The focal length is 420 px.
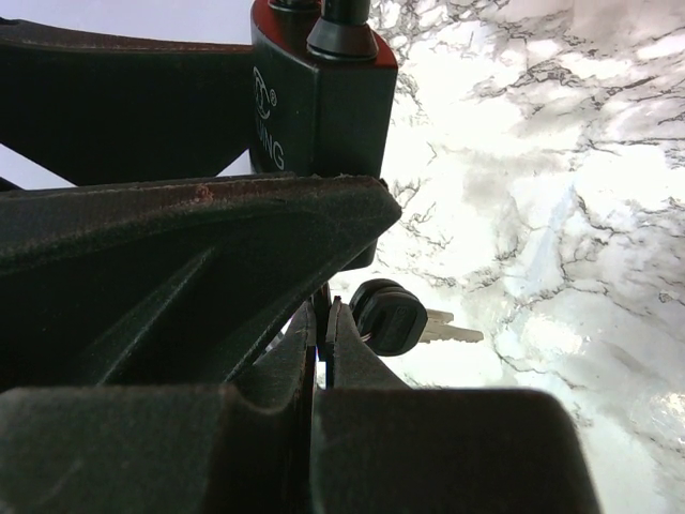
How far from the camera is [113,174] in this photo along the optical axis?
12.4 cm

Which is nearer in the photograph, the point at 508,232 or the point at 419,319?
the point at 419,319

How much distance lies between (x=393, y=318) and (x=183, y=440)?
0.131 meters

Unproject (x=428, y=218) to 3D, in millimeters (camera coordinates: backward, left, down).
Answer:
(-310, -61, -30)

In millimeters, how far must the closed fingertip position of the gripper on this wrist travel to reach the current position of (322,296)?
14

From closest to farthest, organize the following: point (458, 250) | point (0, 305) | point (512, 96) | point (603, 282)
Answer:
1. point (0, 305)
2. point (603, 282)
3. point (512, 96)
4. point (458, 250)

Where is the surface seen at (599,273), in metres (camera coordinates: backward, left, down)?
(-0.200, -0.122, 0.007)

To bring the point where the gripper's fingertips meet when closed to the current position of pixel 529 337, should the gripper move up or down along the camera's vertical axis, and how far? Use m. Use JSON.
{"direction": "down", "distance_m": 0.024}

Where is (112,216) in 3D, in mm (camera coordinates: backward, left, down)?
(-64, 35, -6)

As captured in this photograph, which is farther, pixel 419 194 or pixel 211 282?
pixel 419 194

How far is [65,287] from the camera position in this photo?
68 millimetres

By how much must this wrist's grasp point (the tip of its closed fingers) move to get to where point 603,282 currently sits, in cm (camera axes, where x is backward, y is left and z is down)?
(-4.9, -12.9, -0.9)

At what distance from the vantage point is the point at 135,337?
76mm

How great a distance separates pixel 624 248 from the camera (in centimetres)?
19.1

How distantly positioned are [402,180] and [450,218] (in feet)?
0.214

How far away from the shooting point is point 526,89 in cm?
24.3

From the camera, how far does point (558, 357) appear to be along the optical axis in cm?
21.5

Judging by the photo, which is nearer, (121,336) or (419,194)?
(121,336)

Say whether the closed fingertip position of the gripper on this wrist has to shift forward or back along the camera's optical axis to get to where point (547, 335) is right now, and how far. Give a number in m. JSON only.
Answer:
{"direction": "forward", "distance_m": 0.072}

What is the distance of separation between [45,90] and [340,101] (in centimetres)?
8.1

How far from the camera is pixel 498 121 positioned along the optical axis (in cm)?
25.9

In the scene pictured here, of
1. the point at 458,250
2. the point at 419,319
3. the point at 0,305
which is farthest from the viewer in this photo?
the point at 458,250

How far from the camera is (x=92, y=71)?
0.103 m

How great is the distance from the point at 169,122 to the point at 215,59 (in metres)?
0.022

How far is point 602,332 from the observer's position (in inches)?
7.77

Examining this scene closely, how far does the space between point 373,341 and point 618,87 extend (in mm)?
169
